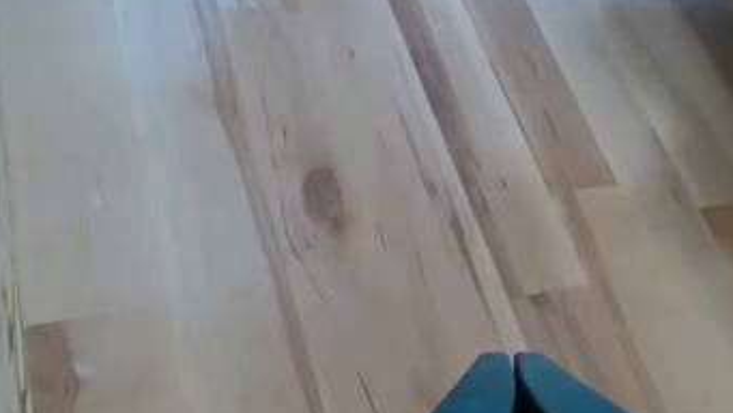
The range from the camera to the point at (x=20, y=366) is 23 cm.
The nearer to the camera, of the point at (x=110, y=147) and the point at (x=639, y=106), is the point at (x=110, y=147).
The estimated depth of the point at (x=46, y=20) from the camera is 31 cm.
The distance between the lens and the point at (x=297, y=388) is 25 cm.
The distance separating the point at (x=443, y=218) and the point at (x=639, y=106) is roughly 16 cm.
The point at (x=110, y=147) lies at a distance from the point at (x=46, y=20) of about 7 cm.
